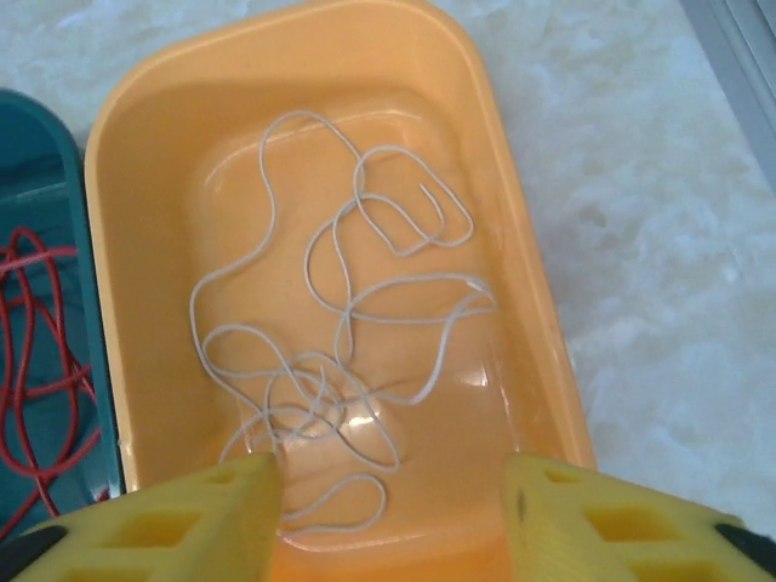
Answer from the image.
(1) How far sideways must you move the gripper to be aligned with the orange bin at (524,255)? A rough figure will do.
Solution: Right: 2 inches.
(2) Give me the depth of the orange bin at (524,255). A rough figure will do.
Solution: Roughly 6 inches.
